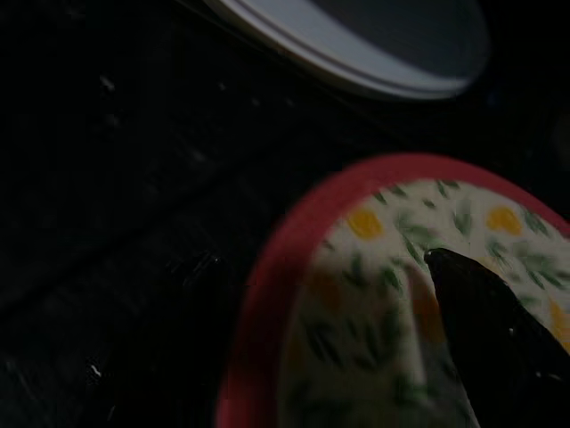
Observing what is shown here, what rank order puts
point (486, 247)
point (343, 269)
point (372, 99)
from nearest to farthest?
point (343, 269) < point (486, 247) < point (372, 99)

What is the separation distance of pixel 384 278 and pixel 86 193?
0.335ft

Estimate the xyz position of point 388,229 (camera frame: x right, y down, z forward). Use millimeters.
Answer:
(37, 7, 134)

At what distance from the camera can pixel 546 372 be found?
0.204 feet

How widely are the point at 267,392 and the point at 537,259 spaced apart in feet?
0.485

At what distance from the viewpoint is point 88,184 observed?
0.395 feet

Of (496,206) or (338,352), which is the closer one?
(338,352)

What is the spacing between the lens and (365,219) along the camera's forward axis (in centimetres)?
13.3

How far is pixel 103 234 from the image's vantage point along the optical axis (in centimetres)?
11.4

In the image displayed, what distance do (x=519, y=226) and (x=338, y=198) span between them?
0.102m

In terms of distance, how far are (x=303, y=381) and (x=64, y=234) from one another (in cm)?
8.3

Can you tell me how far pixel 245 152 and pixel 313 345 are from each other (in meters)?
0.083

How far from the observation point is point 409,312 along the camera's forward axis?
120 millimetres

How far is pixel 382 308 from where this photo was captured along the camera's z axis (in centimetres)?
11.6

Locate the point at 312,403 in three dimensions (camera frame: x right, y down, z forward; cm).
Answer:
(0.7, 5.1, 9.7)

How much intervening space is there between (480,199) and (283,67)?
11.6 cm

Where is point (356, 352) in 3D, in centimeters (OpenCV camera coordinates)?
(2.1, 4.3, 11.0)

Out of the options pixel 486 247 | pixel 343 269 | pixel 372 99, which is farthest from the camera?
pixel 372 99

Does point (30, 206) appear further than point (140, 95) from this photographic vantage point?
No

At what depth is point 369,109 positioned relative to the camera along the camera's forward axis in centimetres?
19.8

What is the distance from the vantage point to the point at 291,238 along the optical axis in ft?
0.409

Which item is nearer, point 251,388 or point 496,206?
point 251,388

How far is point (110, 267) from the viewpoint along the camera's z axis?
0.111 metres
